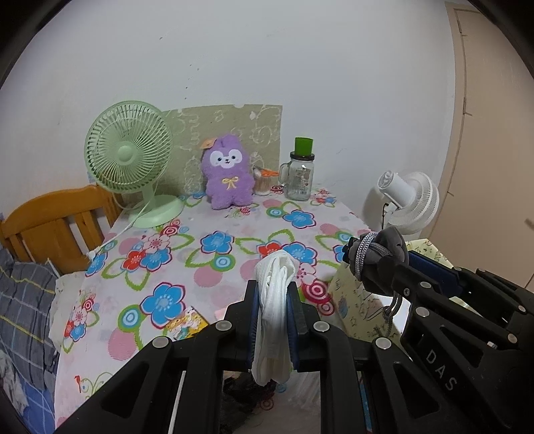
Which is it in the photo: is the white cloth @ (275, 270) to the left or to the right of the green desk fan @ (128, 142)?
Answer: right
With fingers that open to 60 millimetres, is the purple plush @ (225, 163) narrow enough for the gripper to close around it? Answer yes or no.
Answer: no
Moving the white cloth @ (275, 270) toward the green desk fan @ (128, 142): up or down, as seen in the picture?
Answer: up
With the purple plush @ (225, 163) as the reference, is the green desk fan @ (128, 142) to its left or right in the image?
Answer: left
